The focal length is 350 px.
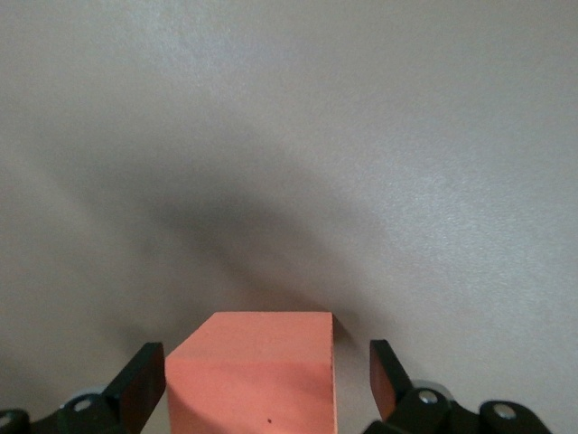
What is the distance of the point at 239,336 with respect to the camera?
14.4cm

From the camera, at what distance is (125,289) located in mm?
188

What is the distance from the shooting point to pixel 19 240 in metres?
0.196

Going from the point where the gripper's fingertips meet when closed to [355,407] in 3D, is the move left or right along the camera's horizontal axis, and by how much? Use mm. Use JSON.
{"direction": "right", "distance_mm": 43}

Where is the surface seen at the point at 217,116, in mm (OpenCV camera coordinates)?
(-38, -52, 179)

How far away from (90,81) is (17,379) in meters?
0.173

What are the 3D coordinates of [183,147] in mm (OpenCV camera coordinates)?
(-56, -37, 182)

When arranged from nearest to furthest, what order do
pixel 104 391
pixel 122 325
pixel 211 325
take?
pixel 104 391
pixel 211 325
pixel 122 325

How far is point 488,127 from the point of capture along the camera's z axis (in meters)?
0.163

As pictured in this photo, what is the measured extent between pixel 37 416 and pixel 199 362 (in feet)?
0.493

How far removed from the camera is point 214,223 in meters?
0.181

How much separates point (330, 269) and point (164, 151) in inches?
4.15

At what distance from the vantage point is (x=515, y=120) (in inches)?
6.35

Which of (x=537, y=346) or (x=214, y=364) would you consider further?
(x=537, y=346)

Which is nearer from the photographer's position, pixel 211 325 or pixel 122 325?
pixel 211 325

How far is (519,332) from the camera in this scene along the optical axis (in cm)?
16.4

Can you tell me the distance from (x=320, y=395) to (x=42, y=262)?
172 mm

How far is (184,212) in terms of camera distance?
0.183m

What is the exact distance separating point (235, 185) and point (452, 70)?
0.389 ft

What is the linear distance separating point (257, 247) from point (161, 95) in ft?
0.310

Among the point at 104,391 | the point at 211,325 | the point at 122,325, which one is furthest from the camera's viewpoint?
the point at 122,325

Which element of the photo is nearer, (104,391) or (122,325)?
(104,391)

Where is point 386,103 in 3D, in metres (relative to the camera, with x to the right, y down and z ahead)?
(0.046, -0.055, 0.168)

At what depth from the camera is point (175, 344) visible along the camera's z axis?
0.186m

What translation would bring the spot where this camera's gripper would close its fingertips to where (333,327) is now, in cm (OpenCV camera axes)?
(3.2, -0.5, 1.1)

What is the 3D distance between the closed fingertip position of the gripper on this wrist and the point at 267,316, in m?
0.013

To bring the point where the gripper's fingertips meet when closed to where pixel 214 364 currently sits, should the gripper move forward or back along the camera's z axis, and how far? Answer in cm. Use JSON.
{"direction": "back", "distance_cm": 4.4}
